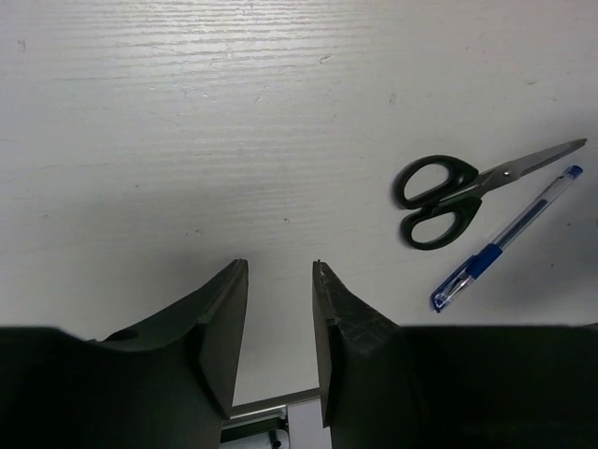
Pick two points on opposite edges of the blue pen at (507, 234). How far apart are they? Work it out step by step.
Real size ≈ 15.0 cm
Edges: (432, 306), (579, 167)
Size in pixels = √((579 - 432)² + (306 - 167)²) = 202 px
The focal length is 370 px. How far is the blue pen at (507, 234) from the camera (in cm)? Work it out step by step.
Depth = focal length × real size / size in pixels = 370 × 15.0 / 202 = 27.5 cm
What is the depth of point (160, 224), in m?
0.213
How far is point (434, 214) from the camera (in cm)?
24.9
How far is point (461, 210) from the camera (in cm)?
25.4
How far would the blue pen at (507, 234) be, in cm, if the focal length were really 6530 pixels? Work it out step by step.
Depth = focal length × real size / size in pixels = 6530 × 15.0 / 202 = 484.9 cm
